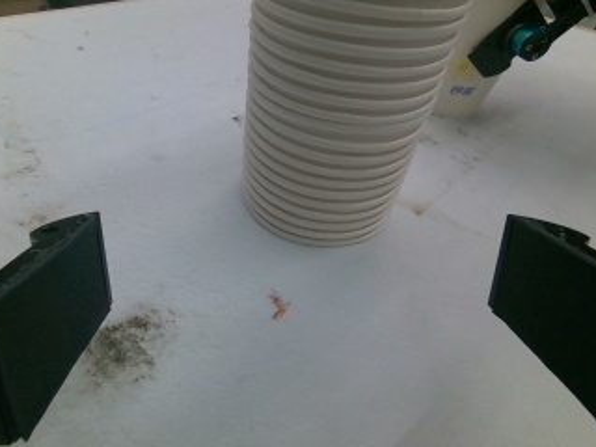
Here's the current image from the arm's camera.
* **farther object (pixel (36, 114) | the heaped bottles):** Not found
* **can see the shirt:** No
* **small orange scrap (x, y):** (280, 306)
